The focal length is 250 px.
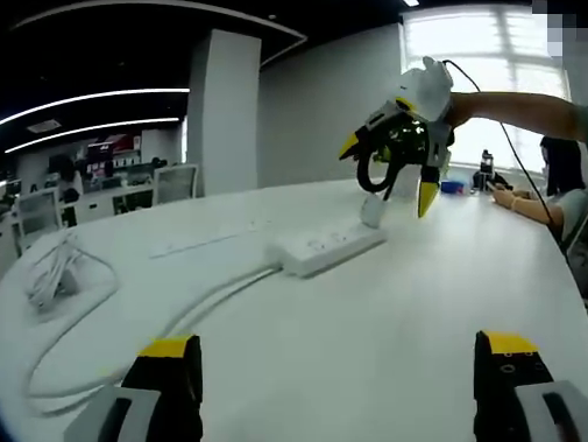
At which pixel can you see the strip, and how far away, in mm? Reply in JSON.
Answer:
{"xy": [327, 246], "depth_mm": 321}

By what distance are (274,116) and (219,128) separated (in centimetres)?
106.8

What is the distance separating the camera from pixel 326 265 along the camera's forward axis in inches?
12.24

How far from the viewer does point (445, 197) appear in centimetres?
83.3

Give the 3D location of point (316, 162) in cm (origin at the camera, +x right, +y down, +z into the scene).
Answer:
(27.3, -74.4, 309.5)

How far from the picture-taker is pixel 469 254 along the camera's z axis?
312 mm

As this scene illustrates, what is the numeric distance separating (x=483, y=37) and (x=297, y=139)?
2642 millimetres

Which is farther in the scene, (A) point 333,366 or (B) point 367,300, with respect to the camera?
(B) point 367,300

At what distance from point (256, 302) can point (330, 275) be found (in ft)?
0.322

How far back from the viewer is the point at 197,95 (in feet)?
8.723

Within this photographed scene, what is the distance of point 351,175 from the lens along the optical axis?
2736 millimetres

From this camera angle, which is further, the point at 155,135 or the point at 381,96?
the point at 155,135

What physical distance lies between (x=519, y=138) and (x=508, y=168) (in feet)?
1.016

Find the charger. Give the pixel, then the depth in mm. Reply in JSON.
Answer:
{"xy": [374, 210], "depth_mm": 386}

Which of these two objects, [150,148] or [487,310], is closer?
[487,310]

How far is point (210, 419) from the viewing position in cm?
10.9

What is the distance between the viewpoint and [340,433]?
0.099 m

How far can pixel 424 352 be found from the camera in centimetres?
15.0

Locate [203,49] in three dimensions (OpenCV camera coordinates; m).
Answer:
(-1.241, -2.129, 2.423)
